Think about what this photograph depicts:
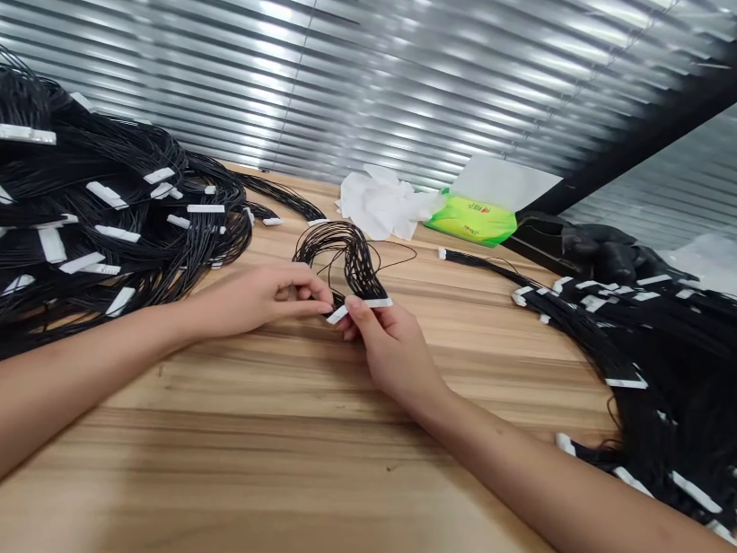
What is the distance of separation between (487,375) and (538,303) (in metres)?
0.178

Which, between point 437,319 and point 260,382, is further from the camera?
point 437,319

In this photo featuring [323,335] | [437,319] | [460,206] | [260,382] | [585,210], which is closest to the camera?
[260,382]

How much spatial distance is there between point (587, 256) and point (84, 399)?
730 mm

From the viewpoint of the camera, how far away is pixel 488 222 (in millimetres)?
505

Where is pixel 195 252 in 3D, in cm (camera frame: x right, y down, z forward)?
(-15.6, -2.8, 22.8)

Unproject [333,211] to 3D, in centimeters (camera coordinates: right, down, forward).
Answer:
(-5.5, -13.3, 42.4)

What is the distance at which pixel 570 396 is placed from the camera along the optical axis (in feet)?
1.172

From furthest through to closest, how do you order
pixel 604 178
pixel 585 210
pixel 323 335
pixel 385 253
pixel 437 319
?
pixel 585 210
pixel 604 178
pixel 385 253
pixel 437 319
pixel 323 335

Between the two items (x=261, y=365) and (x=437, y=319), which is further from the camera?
(x=437, y=319)

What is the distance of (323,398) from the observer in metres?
0.234

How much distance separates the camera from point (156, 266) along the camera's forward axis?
215mm

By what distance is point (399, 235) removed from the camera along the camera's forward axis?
17.29 inches

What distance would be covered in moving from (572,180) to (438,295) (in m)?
0.446

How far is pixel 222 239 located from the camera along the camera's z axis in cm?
27.4

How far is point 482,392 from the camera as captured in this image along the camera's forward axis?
30.6 centimetres

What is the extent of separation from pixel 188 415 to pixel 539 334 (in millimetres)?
398

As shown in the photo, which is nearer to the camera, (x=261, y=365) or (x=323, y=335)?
(x=261, y=365)

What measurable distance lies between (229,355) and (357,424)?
0.394ft

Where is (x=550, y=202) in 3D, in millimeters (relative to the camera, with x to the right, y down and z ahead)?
(352, -199, 633)

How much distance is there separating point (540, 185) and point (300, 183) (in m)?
0.368

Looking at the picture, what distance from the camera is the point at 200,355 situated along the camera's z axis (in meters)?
0.212

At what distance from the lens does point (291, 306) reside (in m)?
0.230
